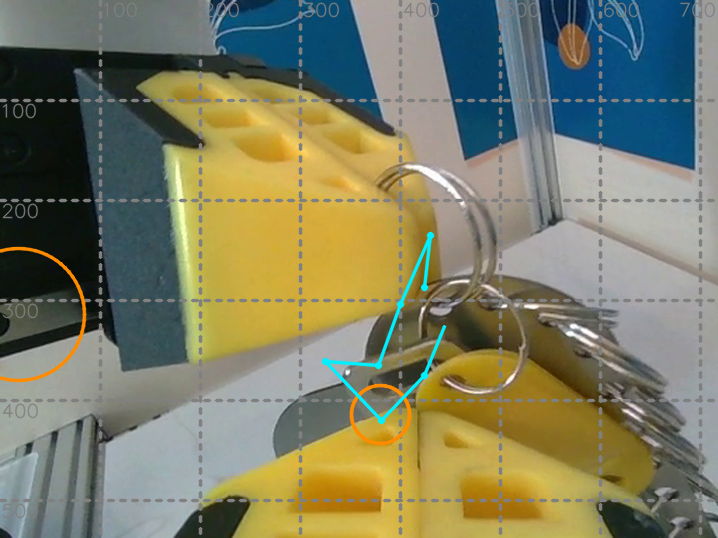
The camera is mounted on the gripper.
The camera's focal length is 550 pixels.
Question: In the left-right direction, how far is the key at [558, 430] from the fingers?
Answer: 24 mm to the right

